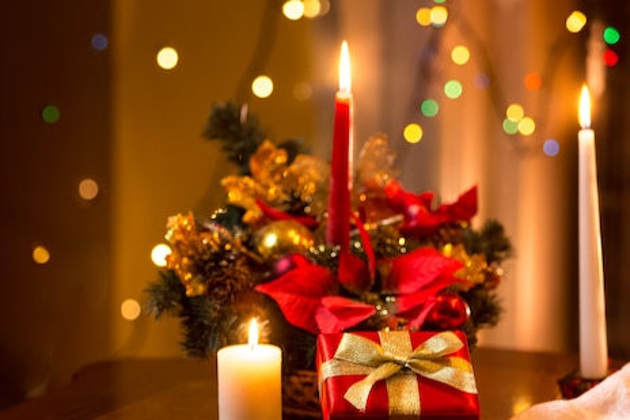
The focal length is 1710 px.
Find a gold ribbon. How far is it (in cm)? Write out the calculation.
Position in the image: (399, 371)
Opposite edges: (321, 370), (474, 375)
Size in pixels = sqrt((474 - 321)**2 + (375 - 370)**2) = 153 px
Actual size ~ 11.5 cm
Distance = focal length * actual size / size in pixels = 1710 * 11.5 / 153 = 128.5 cm
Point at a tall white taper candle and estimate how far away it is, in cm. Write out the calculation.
Position in the image: (589, 253)
Opposite edges: (584, 87), (592, 378)
Size in pixels = sqrt((592 - 584)**2 + (378 - 87)**2) = 291 px
Actual size ~ 24.3 cm
Distance = focal length * actual size / size in pixels = 1710 * 24.3 / 291 = 142.8 cm
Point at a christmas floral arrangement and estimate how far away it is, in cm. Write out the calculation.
Position in the image: (314, 272)
Opposite edges: (170, 245), (501, 261)
Size in pixels = sqrt((501 - 170)**2 + (261 - 245)**2) = 331 px
Actual size ~ 28.2 cm
Distance = focal length * actual size / size in pixels = 1710 * 28.2 / 331 = 145.7 cm
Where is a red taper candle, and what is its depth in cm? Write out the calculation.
Position in the image: (342, 158)
Opposite edges: (340, 248), (345, 44)
Size in pixels = sqrt((345 - 340)**2 + (248 - 44)**2) = 204 px
Actual size ~ 17.0 cm
Distance = focal length * actual size / size in pixels = 1710 * 17.0 / 204 = 142.5 cm
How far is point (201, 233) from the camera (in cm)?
144.7
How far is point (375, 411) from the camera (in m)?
1.24
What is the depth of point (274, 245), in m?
1.45
